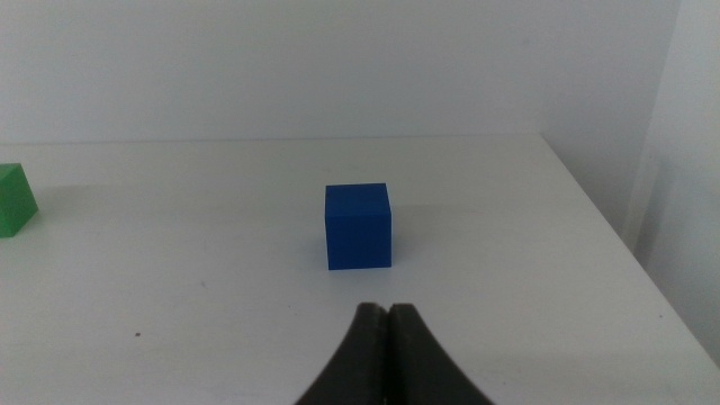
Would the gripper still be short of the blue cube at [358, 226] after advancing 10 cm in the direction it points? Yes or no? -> yes
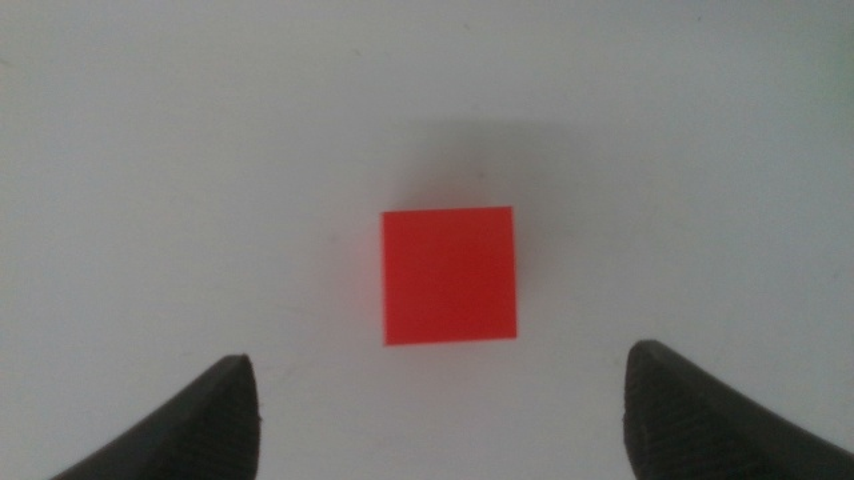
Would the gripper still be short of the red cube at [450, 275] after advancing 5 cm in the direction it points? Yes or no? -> yes
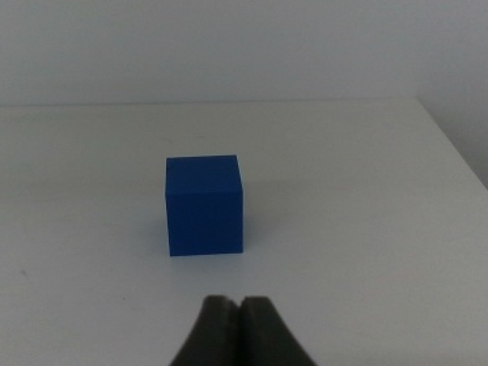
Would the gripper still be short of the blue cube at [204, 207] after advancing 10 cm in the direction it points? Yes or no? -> yes
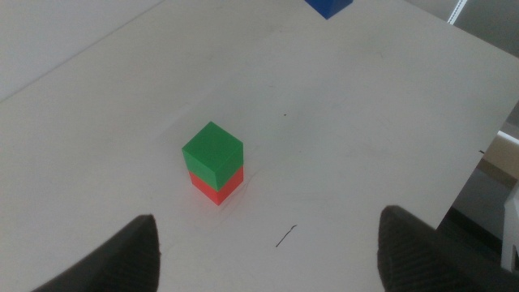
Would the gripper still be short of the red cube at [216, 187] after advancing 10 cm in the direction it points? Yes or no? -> yes
